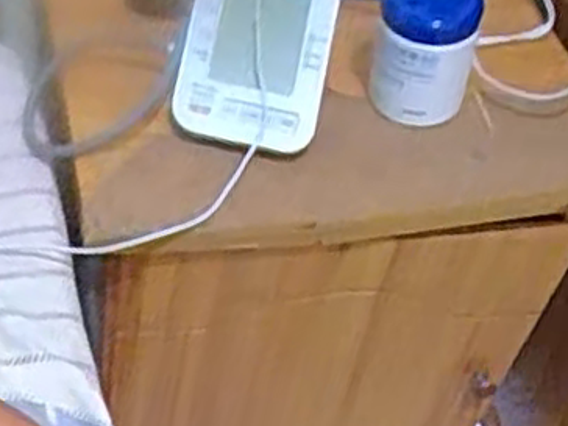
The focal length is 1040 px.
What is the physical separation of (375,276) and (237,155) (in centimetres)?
14.2

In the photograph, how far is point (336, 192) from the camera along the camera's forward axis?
2.365ft

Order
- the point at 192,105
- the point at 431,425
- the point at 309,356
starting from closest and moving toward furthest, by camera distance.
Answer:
the point at 192,105, the point at 309,356, the point at 431,425

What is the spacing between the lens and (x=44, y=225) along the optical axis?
26.88 inches

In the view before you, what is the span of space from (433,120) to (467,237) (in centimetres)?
9.1

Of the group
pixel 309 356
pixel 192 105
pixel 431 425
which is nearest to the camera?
pixel 192 105

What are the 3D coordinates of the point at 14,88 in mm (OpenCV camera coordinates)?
(-198, -91, 775)

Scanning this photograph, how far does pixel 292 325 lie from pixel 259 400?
95 millimetres

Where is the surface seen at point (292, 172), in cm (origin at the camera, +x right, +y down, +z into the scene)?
(0.6, -2.7, 72.8)

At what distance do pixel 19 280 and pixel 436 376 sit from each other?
0.42 metres

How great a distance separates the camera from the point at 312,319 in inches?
31.51

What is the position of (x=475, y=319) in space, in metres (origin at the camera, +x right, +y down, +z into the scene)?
(0.158, 0.088, 0.857)

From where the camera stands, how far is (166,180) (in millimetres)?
719

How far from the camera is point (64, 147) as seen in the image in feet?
2.34

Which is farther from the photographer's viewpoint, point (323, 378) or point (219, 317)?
point (323, 378)

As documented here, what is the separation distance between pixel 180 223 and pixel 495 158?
22.5cm

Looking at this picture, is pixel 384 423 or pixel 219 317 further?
pixel 384 423

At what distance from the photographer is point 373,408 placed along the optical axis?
3.132ft

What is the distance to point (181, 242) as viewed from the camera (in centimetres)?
69.9

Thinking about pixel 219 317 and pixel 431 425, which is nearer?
pixel 219 317

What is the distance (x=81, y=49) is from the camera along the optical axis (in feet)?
2.58

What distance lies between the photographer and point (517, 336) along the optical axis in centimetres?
87.5

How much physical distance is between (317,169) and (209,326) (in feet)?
0.49
